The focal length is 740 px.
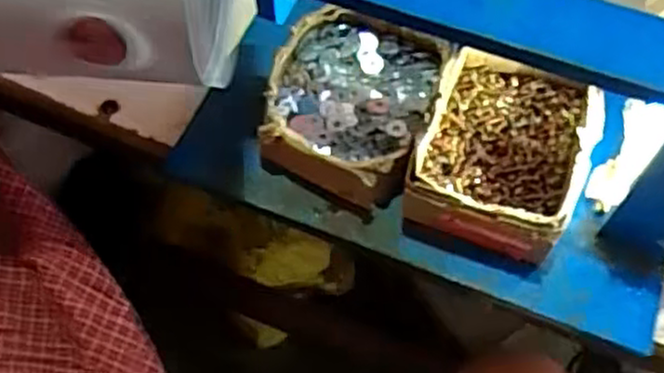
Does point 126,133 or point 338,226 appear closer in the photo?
point 338,226

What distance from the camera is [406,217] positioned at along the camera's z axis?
52.3cm

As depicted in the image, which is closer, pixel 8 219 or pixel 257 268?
pixel 8 219

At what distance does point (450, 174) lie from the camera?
526 mm

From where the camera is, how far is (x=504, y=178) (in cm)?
52.4

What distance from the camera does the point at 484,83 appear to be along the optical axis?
1.838ft

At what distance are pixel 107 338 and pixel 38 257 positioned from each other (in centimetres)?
8.0

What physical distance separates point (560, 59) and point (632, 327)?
0.20 m

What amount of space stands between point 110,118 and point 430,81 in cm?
25.4

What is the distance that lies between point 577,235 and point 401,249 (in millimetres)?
127

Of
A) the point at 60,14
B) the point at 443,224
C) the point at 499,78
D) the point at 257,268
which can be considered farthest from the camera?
the point at 257,268

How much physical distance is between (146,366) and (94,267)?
0.274 ft

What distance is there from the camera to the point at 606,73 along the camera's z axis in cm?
37.9

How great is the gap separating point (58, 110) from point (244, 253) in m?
0.52

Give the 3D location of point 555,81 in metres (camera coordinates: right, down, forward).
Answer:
(0.167, -0.079, 0.542)

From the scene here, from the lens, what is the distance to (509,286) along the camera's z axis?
0.51m

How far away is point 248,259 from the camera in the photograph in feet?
3.57

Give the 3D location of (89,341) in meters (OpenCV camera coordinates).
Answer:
(-0.167, 0.105, 0.534)

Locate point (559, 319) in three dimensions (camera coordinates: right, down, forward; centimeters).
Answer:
(14.8, 8.5, 49.0)

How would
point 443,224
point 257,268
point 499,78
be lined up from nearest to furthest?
point 443,224
point 499,78
point 257,268

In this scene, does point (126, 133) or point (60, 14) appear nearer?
point (60, 14)

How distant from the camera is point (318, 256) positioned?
111.6cm

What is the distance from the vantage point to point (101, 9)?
14.45 inches
